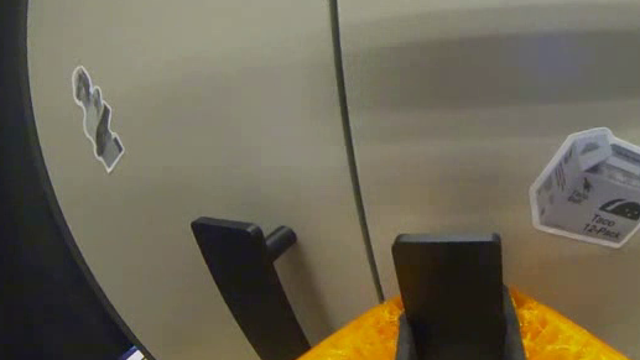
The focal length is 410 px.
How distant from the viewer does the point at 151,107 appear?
0.574 ft

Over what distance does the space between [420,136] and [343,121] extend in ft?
0.089

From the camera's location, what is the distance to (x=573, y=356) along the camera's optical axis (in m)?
0.079

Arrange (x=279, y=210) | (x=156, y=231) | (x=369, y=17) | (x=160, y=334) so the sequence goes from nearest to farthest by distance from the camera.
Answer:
(x=369, y=17), (x=279, y=210), (x=156, y=231), (x=160, y=334)

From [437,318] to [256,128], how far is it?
0.099 meters

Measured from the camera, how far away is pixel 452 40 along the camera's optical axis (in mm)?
108

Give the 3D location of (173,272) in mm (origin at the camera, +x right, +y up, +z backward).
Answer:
(-89, -61, -218)

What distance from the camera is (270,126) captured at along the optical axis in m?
0.148

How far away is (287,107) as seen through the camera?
142mm

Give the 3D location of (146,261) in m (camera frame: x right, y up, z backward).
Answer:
(-0.112, -0.059, -0.228)

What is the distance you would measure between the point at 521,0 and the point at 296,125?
0.296 feet

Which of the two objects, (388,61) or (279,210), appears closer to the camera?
(388,61)

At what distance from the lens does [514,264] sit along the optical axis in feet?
0.420

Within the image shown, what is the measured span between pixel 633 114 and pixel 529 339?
85 mm

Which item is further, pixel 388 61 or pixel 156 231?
pixel 156 231

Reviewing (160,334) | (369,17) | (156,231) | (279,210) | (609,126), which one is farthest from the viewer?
(160,334)

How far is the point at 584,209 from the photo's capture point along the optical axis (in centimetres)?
11.0

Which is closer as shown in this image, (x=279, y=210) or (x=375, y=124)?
(x=375, y=124)

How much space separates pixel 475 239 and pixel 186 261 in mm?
162

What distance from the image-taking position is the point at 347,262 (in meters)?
0.158

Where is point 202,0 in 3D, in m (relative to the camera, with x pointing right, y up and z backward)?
(-0.054, 0.077, -0.143)

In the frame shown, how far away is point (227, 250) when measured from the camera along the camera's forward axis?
0.141 meters

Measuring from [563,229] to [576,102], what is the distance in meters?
0.051
